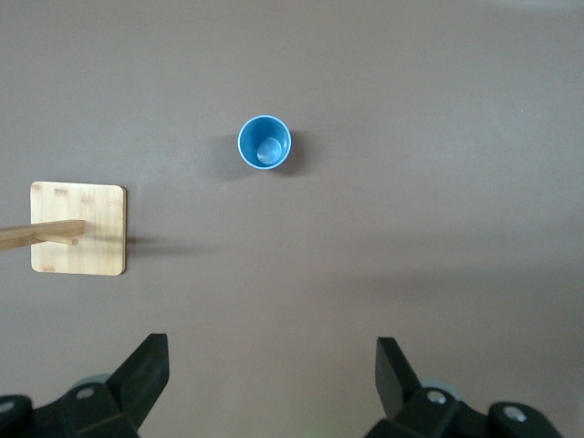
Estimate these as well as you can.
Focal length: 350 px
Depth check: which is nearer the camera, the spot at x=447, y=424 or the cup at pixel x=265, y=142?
The spot at x=447, y=424

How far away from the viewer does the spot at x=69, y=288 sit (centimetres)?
Roughly 63.5 centimetres

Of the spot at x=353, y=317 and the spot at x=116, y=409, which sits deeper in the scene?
The spot at x=353, y=317

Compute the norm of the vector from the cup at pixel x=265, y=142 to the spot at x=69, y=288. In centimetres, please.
Roughly 44.2 centimetres

